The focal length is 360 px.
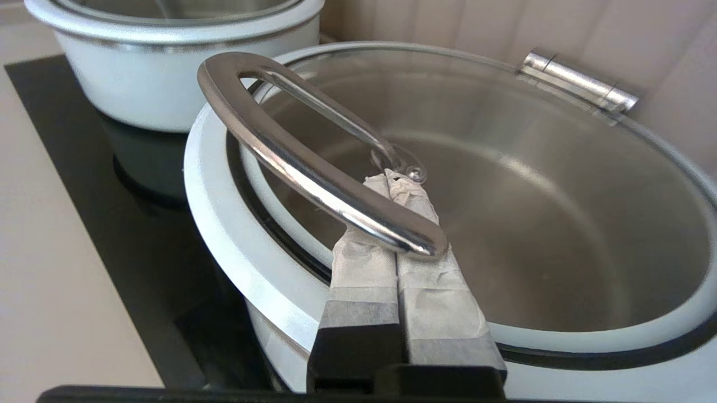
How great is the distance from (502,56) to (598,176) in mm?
195

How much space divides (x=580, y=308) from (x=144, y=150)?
438mm

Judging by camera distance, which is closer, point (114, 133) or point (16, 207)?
point (16, 207)

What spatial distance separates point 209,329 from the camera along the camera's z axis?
25.8 centimetres

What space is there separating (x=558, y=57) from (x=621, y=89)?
6.5 cm

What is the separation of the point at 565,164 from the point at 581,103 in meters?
0.061

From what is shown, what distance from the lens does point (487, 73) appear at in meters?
0.364

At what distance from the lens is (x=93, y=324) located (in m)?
0.256

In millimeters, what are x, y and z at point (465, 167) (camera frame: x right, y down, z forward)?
(106, -37, 365)

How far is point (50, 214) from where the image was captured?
32.8cm

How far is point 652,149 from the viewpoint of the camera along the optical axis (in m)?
0.286

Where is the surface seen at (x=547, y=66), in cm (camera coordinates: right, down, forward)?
(18.4, -13.4, 35.0)

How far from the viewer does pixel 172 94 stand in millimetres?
389

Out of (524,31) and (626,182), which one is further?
(524,31)

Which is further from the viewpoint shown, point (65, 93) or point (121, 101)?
point (65, 93)

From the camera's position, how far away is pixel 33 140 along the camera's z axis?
0.404 meters

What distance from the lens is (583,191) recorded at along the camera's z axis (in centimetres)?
30.7

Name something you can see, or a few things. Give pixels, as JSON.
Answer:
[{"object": "handle", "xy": [314, 168]}]
